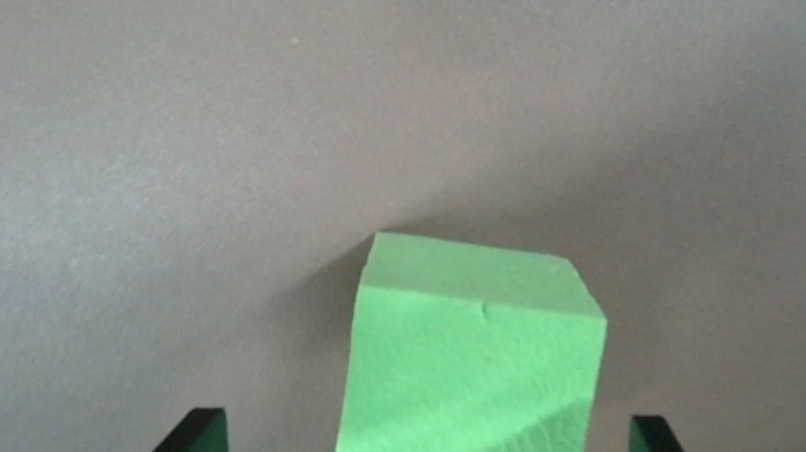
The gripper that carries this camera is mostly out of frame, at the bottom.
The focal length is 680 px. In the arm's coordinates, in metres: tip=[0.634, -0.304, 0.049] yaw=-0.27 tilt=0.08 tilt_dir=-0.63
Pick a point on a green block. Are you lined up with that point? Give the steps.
Green block: pixel (463, 386)
Where the gripper would land: (429, 449)
Error right in the image ~ 0.007 m
Error up in the image ~ 0.023 m
Image right, in the arm's axes = (cos(yaw), sin(yaw)) = (cos(-0.27), sin(-0.27)) = (0.964, -0.267)
Image up, in the arm's axes = (-sin(yaw), cos(yaw)) = (0.267, 0.964)
Move = error right * image right + error up * image up = 0.007 * (0.964, -0.267) + 0.023 * (0.267, 0.964) = (0.013, 0.020) m
Target = tip + move = (0.634, -0.304) + (0.013, 0.020) = (0.647, -0.284) m
Length of the move = sqrt(0.013**2 + 0.020**2) = 0.024 m
Lined up (within 0.02 m)? 0.024 >= 0.02, so no
